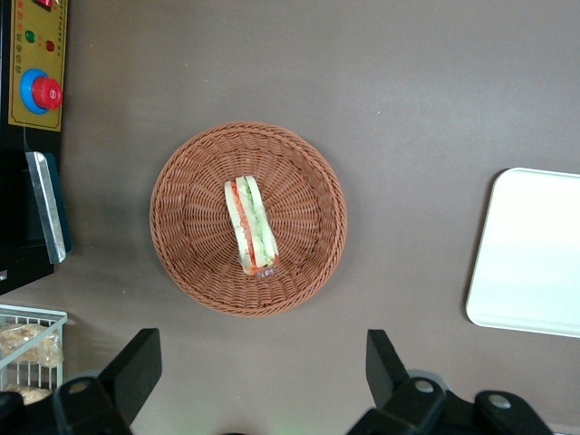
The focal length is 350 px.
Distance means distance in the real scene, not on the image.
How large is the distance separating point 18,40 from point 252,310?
1.526 ft

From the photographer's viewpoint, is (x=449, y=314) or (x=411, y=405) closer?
(x=411, y=405)

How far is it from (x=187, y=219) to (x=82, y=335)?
0.978 feet

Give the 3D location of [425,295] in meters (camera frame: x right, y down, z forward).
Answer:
(0.223, 0.124, 0.589)

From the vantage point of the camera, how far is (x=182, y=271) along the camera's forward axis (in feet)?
1.808

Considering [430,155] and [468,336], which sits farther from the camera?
[468,336]

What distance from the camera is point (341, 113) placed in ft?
1.764

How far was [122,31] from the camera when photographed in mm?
526

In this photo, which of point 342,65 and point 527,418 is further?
point 342,65

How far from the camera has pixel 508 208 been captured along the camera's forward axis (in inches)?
21.80

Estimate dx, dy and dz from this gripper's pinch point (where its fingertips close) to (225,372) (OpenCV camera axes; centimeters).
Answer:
(-10.9, 21.9, 46.7)

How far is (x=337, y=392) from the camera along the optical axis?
24.81 inches

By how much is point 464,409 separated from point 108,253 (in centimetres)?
61.2

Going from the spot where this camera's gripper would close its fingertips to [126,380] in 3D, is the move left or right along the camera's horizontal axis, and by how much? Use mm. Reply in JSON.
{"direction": "left", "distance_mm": 44}

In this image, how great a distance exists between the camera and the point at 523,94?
523 mm

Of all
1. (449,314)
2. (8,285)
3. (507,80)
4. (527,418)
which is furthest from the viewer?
(449,314)

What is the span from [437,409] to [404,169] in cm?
49.3

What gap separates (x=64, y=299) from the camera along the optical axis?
2.012 ft

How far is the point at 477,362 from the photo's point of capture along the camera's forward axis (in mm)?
608

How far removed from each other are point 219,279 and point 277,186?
0.179 meters

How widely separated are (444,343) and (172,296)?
47.6 cm

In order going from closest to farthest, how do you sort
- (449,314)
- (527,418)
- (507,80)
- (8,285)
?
(527,418), (8,285), (507,80), (449,314)

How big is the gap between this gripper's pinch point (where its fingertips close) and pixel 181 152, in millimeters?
403

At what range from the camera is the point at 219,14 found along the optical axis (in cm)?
51.7

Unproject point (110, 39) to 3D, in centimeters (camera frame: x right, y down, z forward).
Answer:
(-27.6, -27.7, 52.9)

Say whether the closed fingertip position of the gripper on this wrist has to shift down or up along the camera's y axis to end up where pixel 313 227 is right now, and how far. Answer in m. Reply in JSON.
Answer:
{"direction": "up", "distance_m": 0.045}

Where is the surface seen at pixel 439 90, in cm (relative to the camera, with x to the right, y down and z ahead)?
(22.1, -19.9, 52.6)
